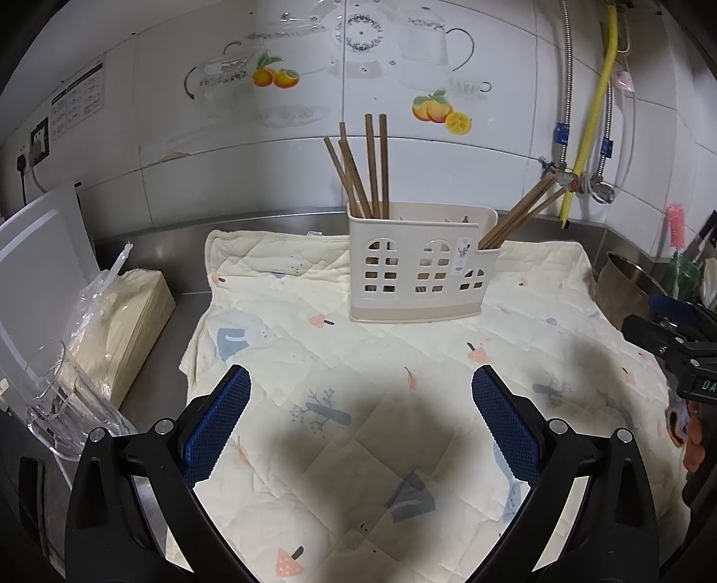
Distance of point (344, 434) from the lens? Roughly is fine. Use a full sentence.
The z-distance from the camera to point (344, 434) is 230mm.
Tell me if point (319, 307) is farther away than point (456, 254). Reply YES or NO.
YES
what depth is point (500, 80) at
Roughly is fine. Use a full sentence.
Looking through the camera, point (500, 80) is about 304mm away.
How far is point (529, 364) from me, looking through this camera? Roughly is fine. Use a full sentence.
From the lens, point (529, 364) is about 294mm away.
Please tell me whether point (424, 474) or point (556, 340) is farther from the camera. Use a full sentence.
Between point (424, 474) and point (556, 340), the more distant from the lens is point (556, 340).
